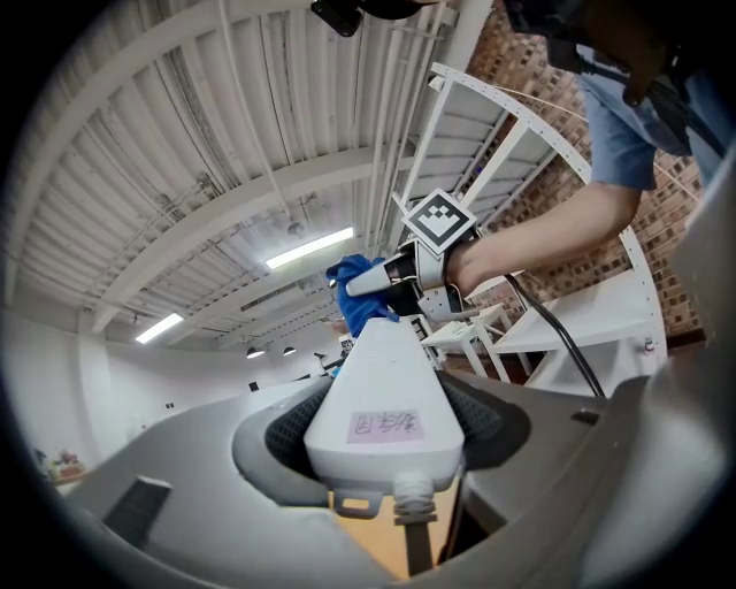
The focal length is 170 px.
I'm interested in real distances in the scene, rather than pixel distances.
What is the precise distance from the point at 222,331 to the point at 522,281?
557.1cm

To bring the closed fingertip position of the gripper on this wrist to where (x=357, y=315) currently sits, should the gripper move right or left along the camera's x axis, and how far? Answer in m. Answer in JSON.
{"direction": "left", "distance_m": 0.038}

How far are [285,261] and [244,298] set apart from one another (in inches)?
57.60

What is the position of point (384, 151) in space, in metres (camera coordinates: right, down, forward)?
(0.066, -1.543, 1.598)

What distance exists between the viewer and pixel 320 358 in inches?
80.95

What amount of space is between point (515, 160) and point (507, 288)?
125.3cm

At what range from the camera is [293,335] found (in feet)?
13.430

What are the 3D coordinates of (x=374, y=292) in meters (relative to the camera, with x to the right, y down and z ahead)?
(-0.006, 0.001, 0.234)

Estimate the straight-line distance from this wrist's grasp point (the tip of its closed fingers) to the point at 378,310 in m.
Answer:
0.124

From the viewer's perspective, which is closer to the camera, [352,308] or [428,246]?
[428,246]

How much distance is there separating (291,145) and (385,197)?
129.1cm

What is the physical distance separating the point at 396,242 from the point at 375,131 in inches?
72.94

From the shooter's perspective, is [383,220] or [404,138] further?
[383,220]

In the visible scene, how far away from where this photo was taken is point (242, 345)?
391.4cm

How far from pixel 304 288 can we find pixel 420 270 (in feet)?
11.424

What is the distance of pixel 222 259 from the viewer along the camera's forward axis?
193.4cm

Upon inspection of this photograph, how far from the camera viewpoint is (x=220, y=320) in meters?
2.892

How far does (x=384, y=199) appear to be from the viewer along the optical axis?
217.9cm

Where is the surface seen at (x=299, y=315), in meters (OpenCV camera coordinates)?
(-2.018, 0.611, 4.194)

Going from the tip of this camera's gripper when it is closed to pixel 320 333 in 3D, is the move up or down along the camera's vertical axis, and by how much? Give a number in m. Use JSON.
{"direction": "down", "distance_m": 0.975}

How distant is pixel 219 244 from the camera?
67.74 inches

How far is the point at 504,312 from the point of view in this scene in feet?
4.585

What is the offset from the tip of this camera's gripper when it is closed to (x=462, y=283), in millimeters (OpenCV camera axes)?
(94, -64, 90)

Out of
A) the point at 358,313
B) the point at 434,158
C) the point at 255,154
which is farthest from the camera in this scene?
the point at 255,154

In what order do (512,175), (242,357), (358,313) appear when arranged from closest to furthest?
(358,313) → (512,175) → (242,357)

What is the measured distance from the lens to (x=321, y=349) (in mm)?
4048

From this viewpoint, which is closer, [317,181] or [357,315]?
[357,315]
